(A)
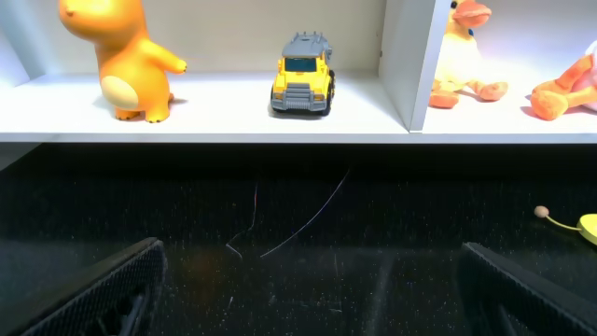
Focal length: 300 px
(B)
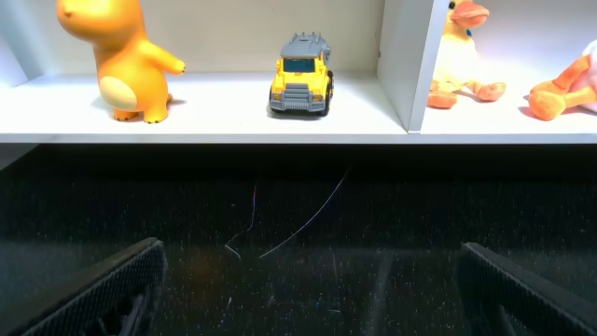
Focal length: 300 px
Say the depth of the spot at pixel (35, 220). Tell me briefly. Close to 34.8 cm.
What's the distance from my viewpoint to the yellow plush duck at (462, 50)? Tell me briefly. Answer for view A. Roughly 33.9 cm from the viewpoint.
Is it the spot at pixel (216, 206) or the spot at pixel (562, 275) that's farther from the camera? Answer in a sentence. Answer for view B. I'd go with the spot at pixel (216, 206).
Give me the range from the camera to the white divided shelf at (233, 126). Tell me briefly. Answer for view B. Estimated at 31.7 cm.
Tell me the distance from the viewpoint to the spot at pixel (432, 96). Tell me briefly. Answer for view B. Roughly 34.4 cm.
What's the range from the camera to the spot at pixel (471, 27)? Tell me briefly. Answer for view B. Roughly 33.6 cm from the viewpoint.
